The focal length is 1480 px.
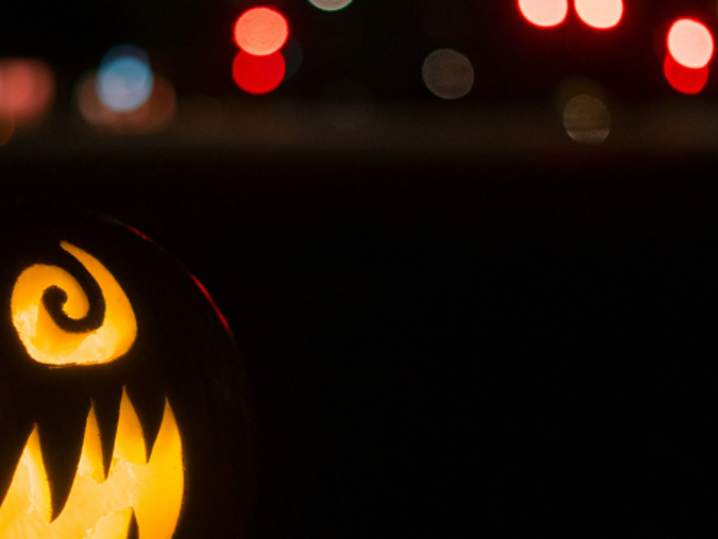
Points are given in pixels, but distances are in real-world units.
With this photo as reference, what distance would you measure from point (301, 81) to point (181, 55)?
17.8ft

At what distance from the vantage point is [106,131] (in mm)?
27353

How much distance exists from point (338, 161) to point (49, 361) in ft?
47.1

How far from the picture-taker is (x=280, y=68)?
150 ft

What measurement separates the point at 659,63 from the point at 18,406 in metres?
20.7

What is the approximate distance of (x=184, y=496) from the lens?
257cm

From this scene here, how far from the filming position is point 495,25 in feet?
101

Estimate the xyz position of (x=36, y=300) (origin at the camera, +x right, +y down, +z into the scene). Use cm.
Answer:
(-56, 5, 254)

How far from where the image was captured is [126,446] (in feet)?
8.33

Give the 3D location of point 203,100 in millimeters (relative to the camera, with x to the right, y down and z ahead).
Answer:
(-4298, -4658, 40603)

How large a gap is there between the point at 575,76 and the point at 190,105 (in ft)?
60.7

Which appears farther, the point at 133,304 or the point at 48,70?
the point at 48,70

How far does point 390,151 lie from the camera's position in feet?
63.1

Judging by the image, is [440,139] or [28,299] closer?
[28,299]

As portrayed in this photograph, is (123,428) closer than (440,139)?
Yes

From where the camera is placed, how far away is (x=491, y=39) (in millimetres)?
32691

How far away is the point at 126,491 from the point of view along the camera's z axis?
2.56 meters

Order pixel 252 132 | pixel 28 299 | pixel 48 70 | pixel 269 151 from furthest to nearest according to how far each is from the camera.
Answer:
pixel 48 70, pixel 252 132, pixel 269 151, pixel 28 299

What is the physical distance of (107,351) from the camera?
8.39 feet

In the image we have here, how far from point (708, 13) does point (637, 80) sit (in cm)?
153

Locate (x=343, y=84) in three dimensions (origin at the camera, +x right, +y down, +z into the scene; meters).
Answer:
(-0.45, -5.41, 43.20)

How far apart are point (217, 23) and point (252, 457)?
3937 centimetres

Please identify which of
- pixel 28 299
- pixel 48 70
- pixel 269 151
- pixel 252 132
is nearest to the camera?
pixel 28 299
